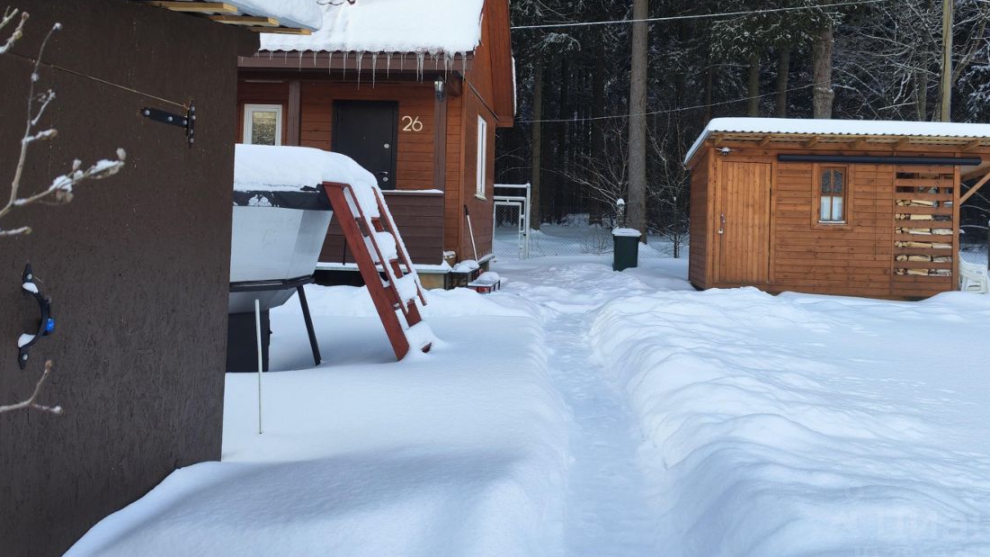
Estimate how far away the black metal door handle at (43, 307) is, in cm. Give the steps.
Edge pixels: (30, 264), (23, 368)
Real span ≈ 33.2 cm
Apparent span = √((30 - 23)² + (368 - 264)²) = 104 px
Focal length ≈ 770 px
Depth = focal length × real span / apparent span = 770 × 33.2 / 104 = 245.8 cm
